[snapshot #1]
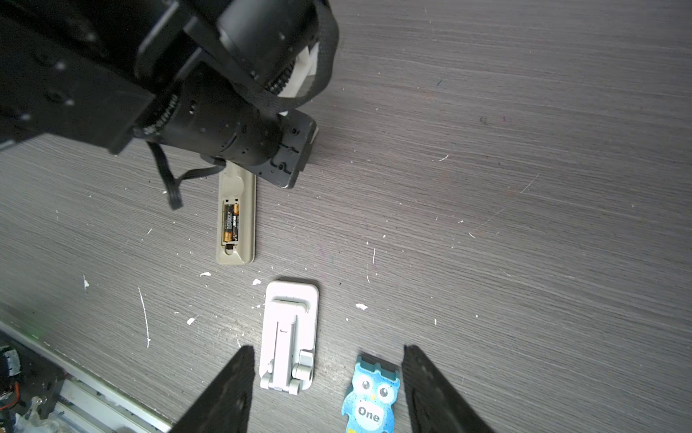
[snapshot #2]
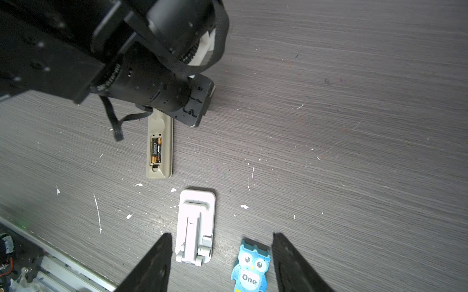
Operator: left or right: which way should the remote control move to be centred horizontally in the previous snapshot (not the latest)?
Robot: Right
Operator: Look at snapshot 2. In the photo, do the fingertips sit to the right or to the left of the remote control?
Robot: Right
